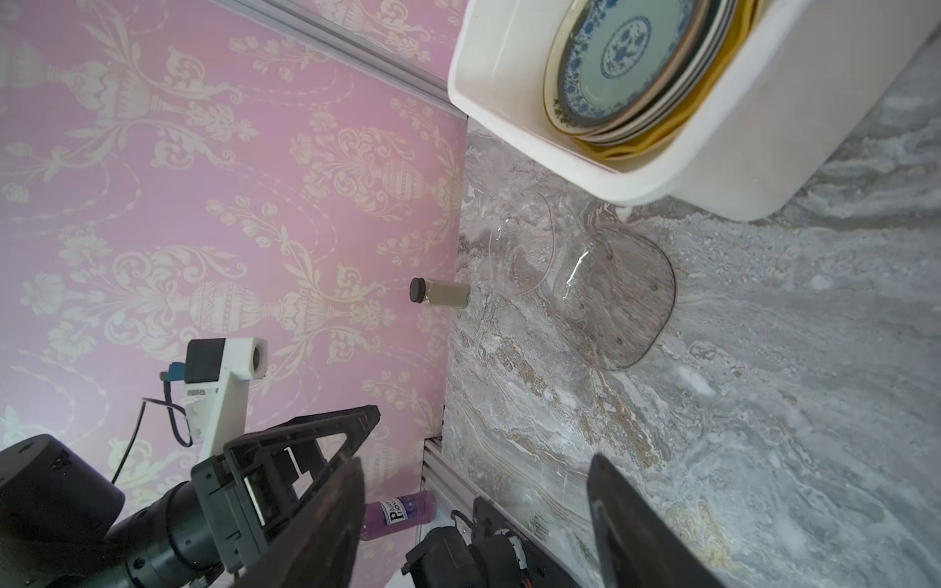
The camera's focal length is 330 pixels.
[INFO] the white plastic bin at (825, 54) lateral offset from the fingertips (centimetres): right 18
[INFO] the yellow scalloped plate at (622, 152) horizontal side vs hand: right
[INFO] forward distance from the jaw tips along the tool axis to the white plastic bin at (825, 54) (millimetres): 130
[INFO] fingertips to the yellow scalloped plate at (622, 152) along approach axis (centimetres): 30
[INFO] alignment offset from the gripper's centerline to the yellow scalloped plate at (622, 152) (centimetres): right 16 / up 5
